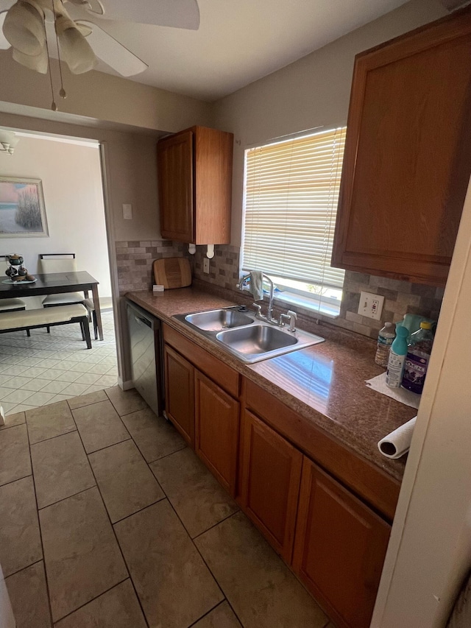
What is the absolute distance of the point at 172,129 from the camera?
227 cm

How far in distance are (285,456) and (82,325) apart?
3.26m

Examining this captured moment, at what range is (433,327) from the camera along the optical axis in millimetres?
1185

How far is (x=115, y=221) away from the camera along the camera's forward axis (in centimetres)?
242

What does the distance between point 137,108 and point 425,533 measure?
2.58 meters

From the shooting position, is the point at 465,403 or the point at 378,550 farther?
the point at 378,550

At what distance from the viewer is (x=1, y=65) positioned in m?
1.67

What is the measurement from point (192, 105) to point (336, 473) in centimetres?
255

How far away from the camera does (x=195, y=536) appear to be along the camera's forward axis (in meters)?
1.53

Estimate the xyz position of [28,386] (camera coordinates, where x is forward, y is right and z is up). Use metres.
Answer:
(2.85, -1.89, -0.66)

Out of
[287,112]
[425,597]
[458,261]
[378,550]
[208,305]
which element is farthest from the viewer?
[208,305]

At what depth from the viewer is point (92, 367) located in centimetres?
325

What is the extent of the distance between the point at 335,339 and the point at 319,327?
0.40ft

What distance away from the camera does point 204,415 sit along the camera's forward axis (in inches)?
69.4

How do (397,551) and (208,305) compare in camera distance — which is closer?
(397,551)

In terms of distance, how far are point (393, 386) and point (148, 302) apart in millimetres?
1701

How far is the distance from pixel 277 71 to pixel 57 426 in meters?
2.78

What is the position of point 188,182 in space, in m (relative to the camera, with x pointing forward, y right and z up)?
(2.15, -0.32, 0.91)

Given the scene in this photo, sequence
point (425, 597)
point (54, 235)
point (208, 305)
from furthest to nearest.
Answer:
point (54, 235) → point (208, 305) → point (425, 597)

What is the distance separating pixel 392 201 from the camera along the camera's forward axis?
107 cm

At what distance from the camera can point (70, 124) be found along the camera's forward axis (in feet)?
6.93

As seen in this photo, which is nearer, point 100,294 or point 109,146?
point 109,146

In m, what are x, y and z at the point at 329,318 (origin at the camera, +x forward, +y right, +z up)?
(1.72, 0.52, -0.02)
